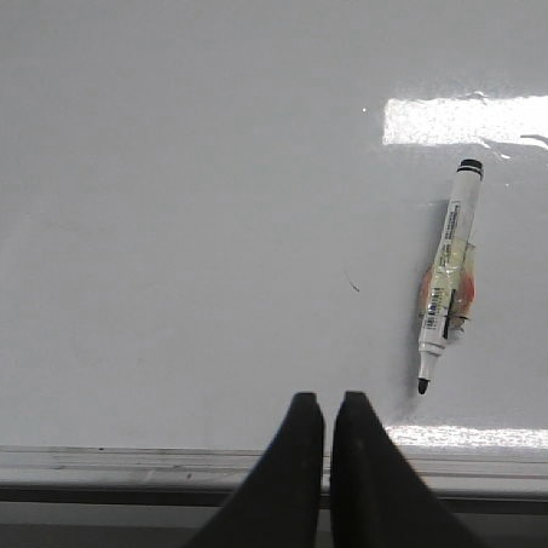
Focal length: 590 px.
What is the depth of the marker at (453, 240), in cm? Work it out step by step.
Real span ≈ 14.0 cm
Endpoints: (420, 392), (472, 159)
Span in the image = √((472 - 420)² + (392 - 159)²) = 239 px
Depth = focal length × real span / span in the image = 590 × 14.0 / 239 = 34.6 cm
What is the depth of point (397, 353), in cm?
33.5
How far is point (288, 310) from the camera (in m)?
0.34
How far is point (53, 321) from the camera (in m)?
0.33
